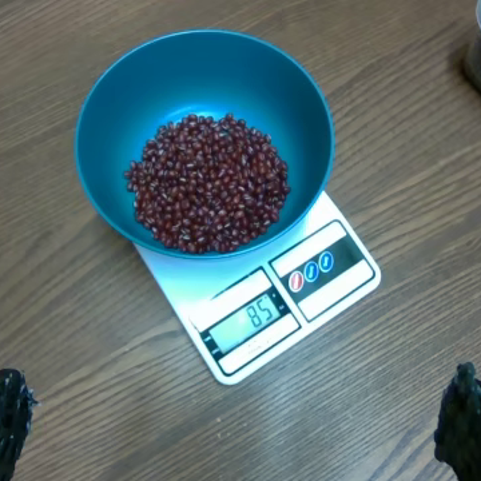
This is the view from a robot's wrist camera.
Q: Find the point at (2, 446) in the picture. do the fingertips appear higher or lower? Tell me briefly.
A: In the picture, the fingertips appear higher than the point at (2, 446).
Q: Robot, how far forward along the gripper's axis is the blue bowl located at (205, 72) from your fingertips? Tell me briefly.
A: Roughly 28.7 centimetres ahead of the tips.
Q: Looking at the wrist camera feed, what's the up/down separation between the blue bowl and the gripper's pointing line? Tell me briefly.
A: Approximately 4.2 centimetres up.
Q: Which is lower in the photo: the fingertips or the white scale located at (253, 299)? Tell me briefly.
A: In the photo, the fingertips appear lower than the white scale located at (253, 299).
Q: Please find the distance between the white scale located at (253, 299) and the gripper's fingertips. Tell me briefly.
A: roughly 23.6 centimetres
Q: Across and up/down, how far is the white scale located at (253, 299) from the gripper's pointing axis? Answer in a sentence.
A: It's 0.9 centimetres right and 11.3 centimetres down.
